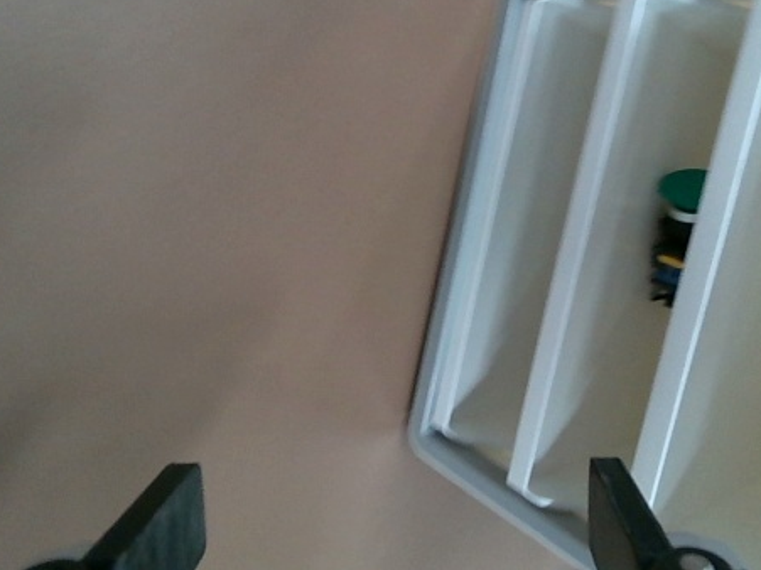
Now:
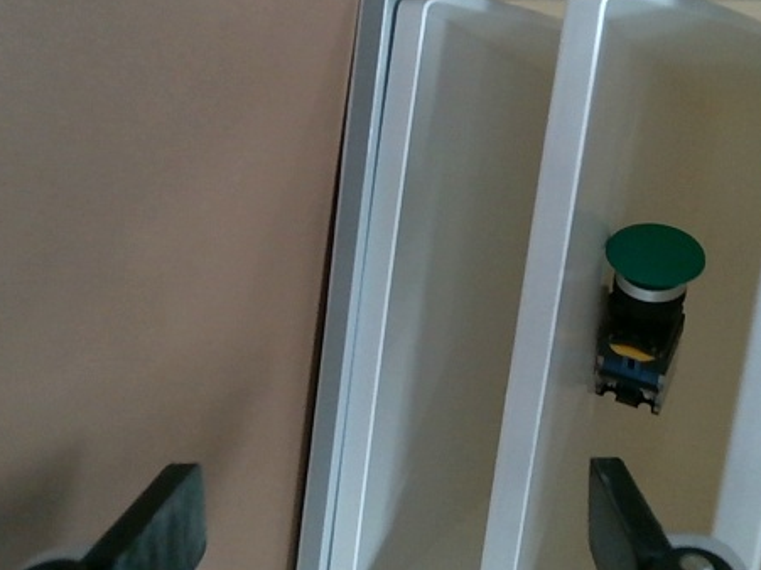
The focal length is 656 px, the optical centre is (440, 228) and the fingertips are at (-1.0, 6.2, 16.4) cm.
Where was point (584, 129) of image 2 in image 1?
[618, 100]
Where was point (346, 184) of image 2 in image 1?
[473, 134]
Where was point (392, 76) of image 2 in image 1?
[512, 58]
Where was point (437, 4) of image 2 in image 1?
[548, 5]
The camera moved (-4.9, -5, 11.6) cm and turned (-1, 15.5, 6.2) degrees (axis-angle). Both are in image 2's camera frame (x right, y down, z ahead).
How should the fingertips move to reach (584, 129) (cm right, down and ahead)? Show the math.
Same point in image 1: (618, 100)
Lens distortion: small
Corrected for the turn = (618, 100) rotated by (1, -15.5, -6.2) degrees = (422, 84)
Disparity in x = 422 - 584 = -162 px
Pixels from centre = 422 - 440 = -18 px
Depth = (focal length * move right - pixels from centre * move ahead) / disparity = (656 * (-4.9) - (-18) * 11.6) / (-162) = (-3214.4 - (-208.8)) / (-162) = -3005.6 / (-162) = 18.6 cm
Right of the camera = (x - centre x) * depth / focal length = (584 - 440) * 18.6 / 656 = 4.1 cm
Down from the camera = (y - centre y) * depth / focal length = (129 - 228) * 18.6 / 656 = -2.8 cm
From the fingertips = (right, down, depth) - fingertips = (4.1, -2.8, 18.6) - (-1.0, 6.2, 16.4) = (5.1, -9.0, 2.2) cm
Between the fingers? no
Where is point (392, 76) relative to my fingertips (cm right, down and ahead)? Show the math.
Same point in image 1: (512, 58)
Lens distortion: small
Corrected for the turn = (512, 58) rotated by (1, -15.5, -6.2) degrees = (314, 47)
Disparity in x = 314 - 392 = -78 px
Pixels from centre = 314 - 440 = -126 px
Depth = (focal length * move right - pixels from centre * move ahead) / disparity = (656 * (-4.9) - (-126) * 11.6) / (-78) = (-3214.4 - (-1461.6)) / (-78) = -1752.8 / (-78) = 22.5 cm
Right of the camera = (x - centre x) * depth / focal length = (392 - 440) * 22.5 / 656 = -1.6 cm
Down from the camera = (y - centre y) * depth / focal length = (76 - 228) * 22.5 / 656 = -5.2 cm
From the fingertips = (right, down, depth) - fingertips = (-1.6, -5.2, 22.5) - (-1.0, 6.2, 16.4) = (-0.6, -11.4, 6.1) cm
Between the fingers? no
